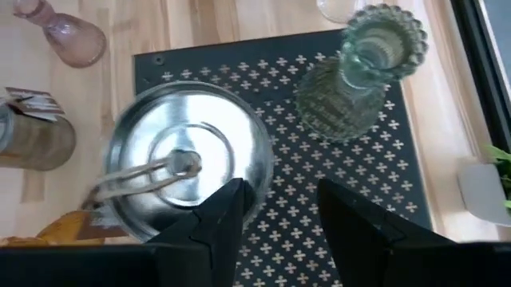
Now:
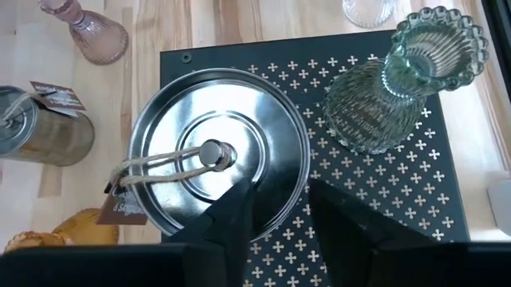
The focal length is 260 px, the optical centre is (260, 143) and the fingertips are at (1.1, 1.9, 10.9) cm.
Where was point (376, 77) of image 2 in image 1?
[337, 72]
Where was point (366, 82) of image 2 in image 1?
[329, 77]
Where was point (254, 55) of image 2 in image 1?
[226, 55]
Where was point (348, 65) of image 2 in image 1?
[316, 62]
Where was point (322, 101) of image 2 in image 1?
[292, 97]
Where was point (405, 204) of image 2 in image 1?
[372, 192]
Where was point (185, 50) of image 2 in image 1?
[159, 53]
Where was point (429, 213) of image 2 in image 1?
[394, 199]
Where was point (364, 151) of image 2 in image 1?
[333, 143]
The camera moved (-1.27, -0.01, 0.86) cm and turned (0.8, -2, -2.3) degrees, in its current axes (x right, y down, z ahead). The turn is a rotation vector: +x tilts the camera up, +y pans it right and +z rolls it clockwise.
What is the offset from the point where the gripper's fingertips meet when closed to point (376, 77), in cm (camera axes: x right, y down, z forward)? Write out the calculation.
In image 1: (337, 72)
Lens distortion: small
With the camera's turn undone = (337, 72) rotated by (-0.8, 2, 2.3) degrees = (349, 78)
Shift in x = 349 - 376 = -27 px
Pixels from centre = 349 - 260 = 89 px
Depth = (focal length × move right - pixels from centre × move ahead) / shift = (260 × (-1.27) - 89 × 0.86) / (-27) = (-330.2 - 76.54) / (-27) = -406.74 / (-27) = 15.1 cm
Right of the camera = (x - centre x) × depth / focal length = (376 - 260) × 15.1 / 260 = 6.7 cm
Down from the camera = (y - centre y) × depth / focal length = (77 - 143) × 15.1 / 260 = -3.8 cm
Offset = (right, down, depth) - fingertips = (6.7, -3.8, 15.1) - (1.1, 1.9, 10.9) = (5.6, -5.7, 4.2) cm
If I closed now, would that point be between the fingertips? no
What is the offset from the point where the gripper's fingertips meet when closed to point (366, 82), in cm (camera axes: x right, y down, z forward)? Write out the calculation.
In image 1: (329, 77)
Lens distortion: small
With the camera's turn undone = (329, 77) rotated by (-0.8, 2, 2.3) degrees = (341, 83)
Shift in x = 341 - 366 = -25 px
Pixels from centre = 341 - 260 = 81 px
Depth = (focal length × move right - pixels from centre × move ahead) / shift = (260 × (-1.27) - 81 × 0.86) / (-25) = (-330.2 - 69.66) / (-25) = -399.86 / (-25) = 16.0 cm
Right of the camera = (x - centre x) × depth / focal length = (366 - 260) × 16.0 / 260 = 6.5 cm
Down from the camera = (y - centre y) × depth / focal length = (82 - 143) × 16.0 / 260 = -3.8 cm
Offset = (right, down, depth) - fingertips = (6.5, -3.8, 16.0) - (1.1, 1.9, 10.9) = (5.4, -5.7, 5.1) cm
If I closed now, would that point be between the fingertips? no
